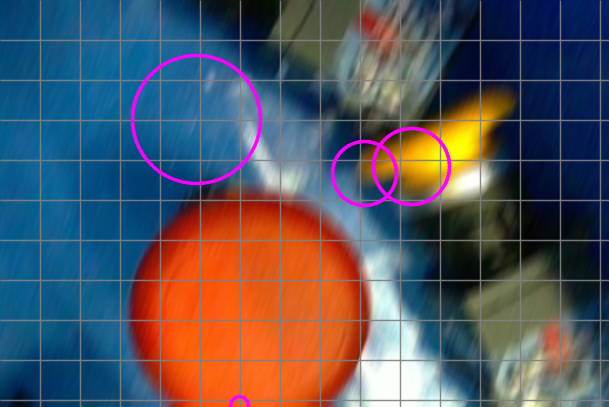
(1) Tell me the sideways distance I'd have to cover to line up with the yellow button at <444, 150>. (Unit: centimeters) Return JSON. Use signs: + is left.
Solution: {"left_cm": -4.2}
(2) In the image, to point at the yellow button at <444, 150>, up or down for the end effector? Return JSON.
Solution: {"estimate": "up"}
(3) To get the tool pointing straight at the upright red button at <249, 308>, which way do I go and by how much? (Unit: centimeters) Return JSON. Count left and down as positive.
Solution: {"left_cm": 0.2, "down_cm": -1.0}
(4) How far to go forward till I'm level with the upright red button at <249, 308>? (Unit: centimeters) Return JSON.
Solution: {"estimate_cm": 0.9}
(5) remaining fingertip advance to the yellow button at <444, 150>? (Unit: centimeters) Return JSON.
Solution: {"estimate_cm": 6.1}
